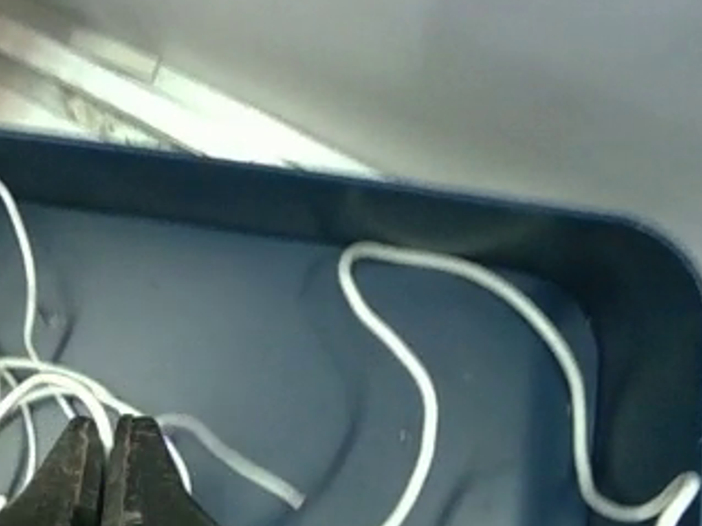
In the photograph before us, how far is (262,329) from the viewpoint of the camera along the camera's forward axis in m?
0.240

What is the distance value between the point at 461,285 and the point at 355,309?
0.091ft

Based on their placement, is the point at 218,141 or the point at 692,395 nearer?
the point at 692,395

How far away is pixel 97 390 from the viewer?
0.743ft

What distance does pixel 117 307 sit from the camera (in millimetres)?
235

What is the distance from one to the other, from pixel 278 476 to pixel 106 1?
13.8 centimetres

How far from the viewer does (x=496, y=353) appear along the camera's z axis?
24.8cm

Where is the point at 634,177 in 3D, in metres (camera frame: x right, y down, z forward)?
(0.062, -0.019, 0.233)

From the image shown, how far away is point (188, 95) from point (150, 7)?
0.096 feet

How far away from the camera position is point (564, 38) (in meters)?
0.196

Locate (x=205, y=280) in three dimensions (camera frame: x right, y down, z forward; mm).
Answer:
(-37, 4, 240)

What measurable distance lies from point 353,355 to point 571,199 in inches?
2.64

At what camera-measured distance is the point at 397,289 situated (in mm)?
248

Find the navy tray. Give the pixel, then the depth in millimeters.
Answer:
(216, 190), 211 millimeters

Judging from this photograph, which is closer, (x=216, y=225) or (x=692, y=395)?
(x=692, y=395)

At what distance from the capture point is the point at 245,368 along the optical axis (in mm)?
237

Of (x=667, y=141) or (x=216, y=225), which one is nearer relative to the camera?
(x=667, y=141)

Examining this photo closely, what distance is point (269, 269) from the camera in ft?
0.800
